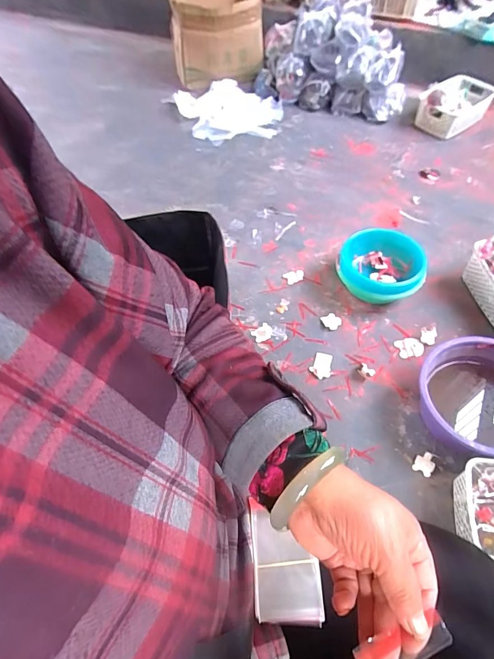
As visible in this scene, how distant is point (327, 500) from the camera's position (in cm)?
21.2

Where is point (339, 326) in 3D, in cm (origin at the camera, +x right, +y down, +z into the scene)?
(25.9, 1.7, 102.7)

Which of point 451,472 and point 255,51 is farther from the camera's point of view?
point 255,51

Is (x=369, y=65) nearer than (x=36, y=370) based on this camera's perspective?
No

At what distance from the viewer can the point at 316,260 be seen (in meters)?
1.217

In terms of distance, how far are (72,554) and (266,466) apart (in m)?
0.134

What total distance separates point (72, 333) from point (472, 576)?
0.407 meters

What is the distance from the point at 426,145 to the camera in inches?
62.68

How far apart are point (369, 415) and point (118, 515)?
0.793m

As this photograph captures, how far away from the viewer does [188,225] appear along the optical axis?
1.045m

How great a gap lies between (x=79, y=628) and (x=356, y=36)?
1.893 meters

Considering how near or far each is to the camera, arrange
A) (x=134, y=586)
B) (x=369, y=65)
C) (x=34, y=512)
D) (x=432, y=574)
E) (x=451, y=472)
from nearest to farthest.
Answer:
(x=34, y=512) → (x=134, y=586) → (x=432, y=574) → (x=451, y=472) → (x=369, y=65)

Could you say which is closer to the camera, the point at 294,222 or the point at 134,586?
the point at 134,586

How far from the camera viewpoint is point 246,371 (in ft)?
0.942

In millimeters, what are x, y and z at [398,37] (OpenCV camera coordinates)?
(605, -1085, 1723)

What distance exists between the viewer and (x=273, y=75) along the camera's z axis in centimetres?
179.7

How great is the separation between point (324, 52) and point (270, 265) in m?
0.985

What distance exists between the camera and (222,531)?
29.1cm

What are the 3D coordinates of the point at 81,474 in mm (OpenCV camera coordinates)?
(-76, 70, 159)

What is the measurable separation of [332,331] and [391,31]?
142.5 centimetres

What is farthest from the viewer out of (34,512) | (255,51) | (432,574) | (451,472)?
(255,51)

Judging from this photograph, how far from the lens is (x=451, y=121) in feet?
5.158

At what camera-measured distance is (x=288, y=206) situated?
55.42 inches
